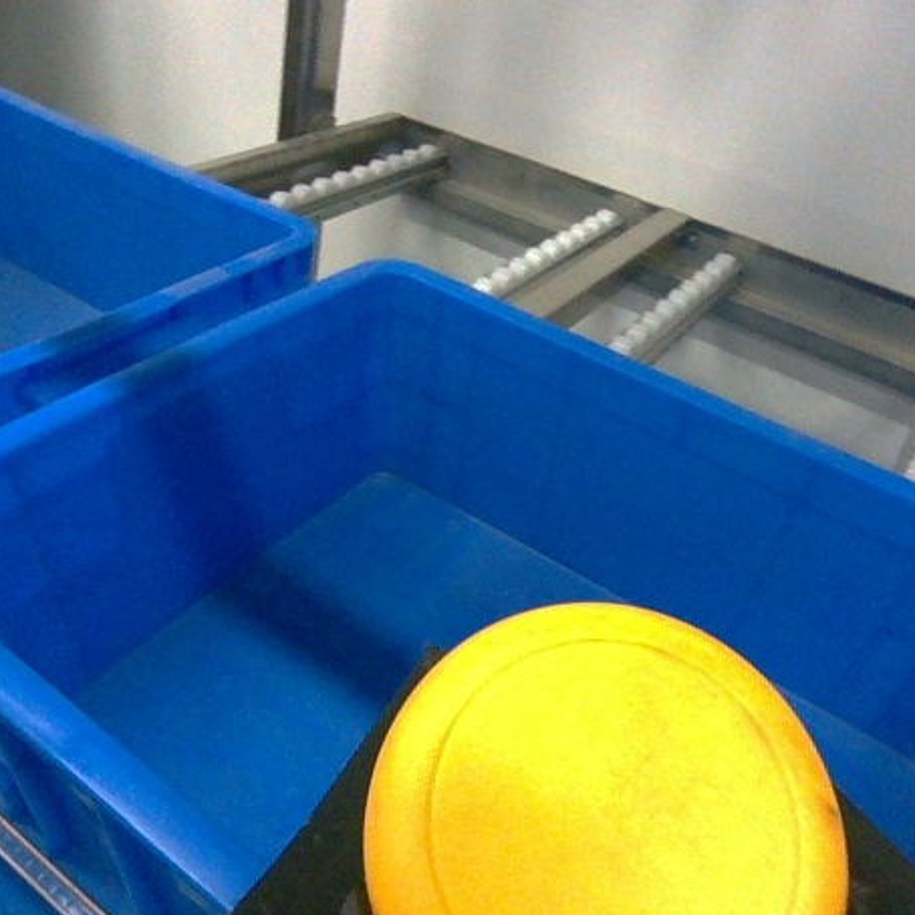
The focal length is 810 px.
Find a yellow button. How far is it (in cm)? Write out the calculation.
Position in the image: (599, 795)
Opposite edges: (371, 786), (831, 786)
Size in the image = 831 - 371 = 460 px
Real size ~ 3.8 cm
Distance = focal length * real size / size in the image = 810 * 3.8 / 460 = 6.7 cm
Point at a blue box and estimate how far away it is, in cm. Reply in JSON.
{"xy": [218, 629], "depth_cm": 46.2}
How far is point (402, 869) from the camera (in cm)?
6.3
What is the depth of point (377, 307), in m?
0.49
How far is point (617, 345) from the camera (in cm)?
79.7
